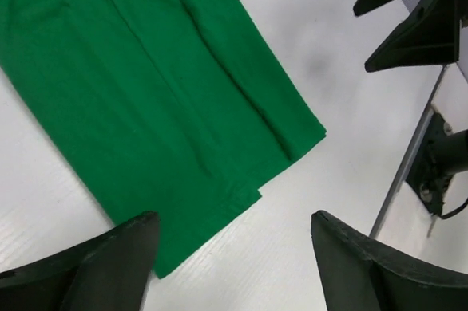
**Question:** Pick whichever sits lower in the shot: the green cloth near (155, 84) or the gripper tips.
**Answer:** the gripper tips

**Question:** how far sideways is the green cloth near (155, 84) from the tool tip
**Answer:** left by 7.2 cm

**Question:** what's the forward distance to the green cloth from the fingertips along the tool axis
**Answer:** approx. 15.5 cm

